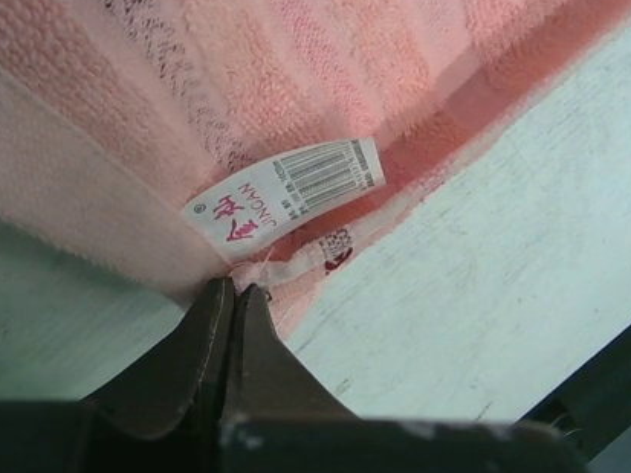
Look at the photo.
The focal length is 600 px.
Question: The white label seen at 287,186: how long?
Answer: around 4.7 cm

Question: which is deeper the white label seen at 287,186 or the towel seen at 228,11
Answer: the white label

